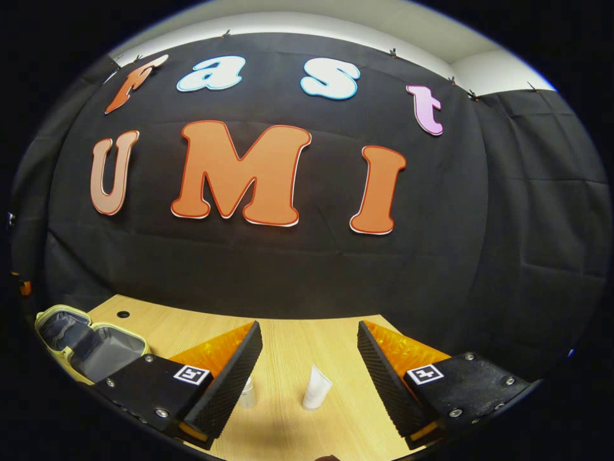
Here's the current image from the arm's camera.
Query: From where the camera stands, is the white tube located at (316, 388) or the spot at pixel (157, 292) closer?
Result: white tube located at (316, 388)
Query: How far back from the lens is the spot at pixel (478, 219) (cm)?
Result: 67.9
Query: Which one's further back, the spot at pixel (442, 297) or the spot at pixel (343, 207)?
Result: spot at pixel (442, 297)
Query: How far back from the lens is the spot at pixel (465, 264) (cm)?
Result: 71.4
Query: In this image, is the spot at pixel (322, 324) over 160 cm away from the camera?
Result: no
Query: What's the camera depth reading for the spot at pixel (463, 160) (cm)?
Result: 62.4
